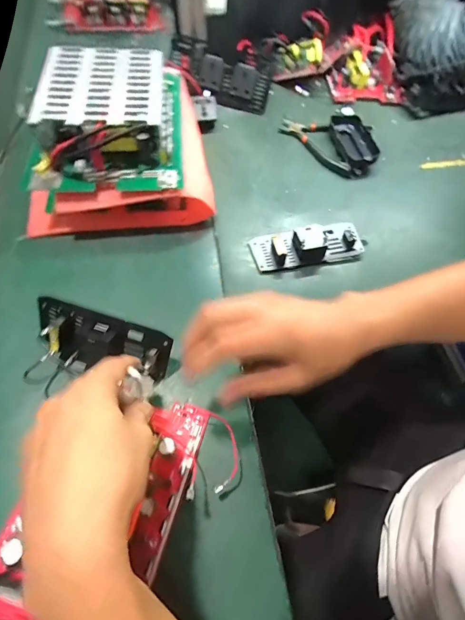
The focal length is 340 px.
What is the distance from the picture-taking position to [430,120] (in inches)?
23.50

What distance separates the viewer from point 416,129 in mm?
582

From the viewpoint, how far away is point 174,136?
439 mm

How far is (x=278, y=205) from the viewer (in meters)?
0.489

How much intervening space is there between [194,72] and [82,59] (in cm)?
21.3

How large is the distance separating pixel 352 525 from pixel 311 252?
1.359 ft

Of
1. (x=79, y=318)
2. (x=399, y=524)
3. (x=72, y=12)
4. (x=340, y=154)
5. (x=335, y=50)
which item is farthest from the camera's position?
(x=72, y=12)

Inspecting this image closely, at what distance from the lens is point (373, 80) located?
631mm

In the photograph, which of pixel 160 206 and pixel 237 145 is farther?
pixel 237 145

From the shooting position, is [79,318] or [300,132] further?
[300,132]

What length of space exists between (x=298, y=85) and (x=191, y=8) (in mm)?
206

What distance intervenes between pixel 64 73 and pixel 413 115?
55.5cm

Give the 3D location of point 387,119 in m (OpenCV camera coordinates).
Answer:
(0.266, -0.328, 0.589)

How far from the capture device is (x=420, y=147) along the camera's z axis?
567 mm

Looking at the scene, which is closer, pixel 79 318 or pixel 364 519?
pixel 79 318

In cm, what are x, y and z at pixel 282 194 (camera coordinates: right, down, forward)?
(7.2, -16.8, 49.7)

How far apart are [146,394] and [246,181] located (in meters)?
0.334

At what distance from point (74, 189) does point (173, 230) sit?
123 mm

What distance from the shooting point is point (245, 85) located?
1.869 ft

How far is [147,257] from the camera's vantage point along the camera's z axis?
43.9 cm

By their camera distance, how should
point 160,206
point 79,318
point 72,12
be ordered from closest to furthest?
1. point 79,318
2. point 160,206
3. point 72,12

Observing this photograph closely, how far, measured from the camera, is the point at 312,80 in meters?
0.622

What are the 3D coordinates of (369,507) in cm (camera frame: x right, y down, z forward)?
(20.8, 30.0, 50.3)
